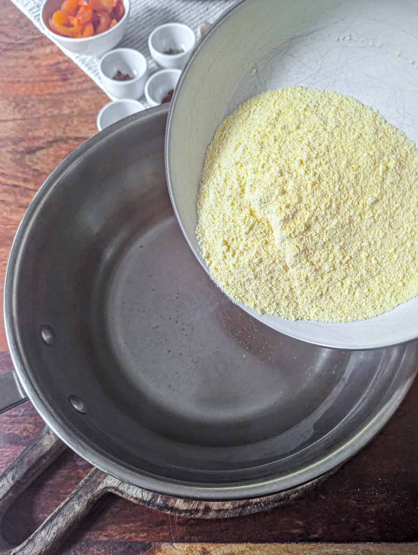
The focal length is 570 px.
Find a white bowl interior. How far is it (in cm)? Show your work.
Location: (117, 112)
Edge pixels: (98, 120), (140, 102)
Apparent size = √((140 − 98)² + (120 − 102)²) = 46 px
Physical size ≈ 5.8 cm
Distance = focal length × physical size ÷ apparent size = 570 × 5.8 ÷ 46 = 71.9 cm
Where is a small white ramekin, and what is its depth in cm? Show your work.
Location: (125, 67)
Edge pixels: (115, 50), (133, 98)
Apparent size = √((133 − 115)² + (98 − 50)²) = 51 px
Physical size ≈ 6.7 cm
Distance = focal length × physical size ÷ apparent size = 570 × 6.7 ÷ 51 = 74.9 cm
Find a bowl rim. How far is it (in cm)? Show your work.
Location: (122, 82)
Edge pixels: (98, 69), (147, 67)
Apparent size = √((147 − 98)² + (69 − 67)²) = 49 px
Physical size ≈ 6.2 cm
Distance = focal length × physical size ÷ apparent size = 570 × 6.2 ÷ 49 = 72.1 cm
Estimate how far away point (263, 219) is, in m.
0.532
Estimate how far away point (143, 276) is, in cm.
68.0
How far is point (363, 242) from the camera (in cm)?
52.8
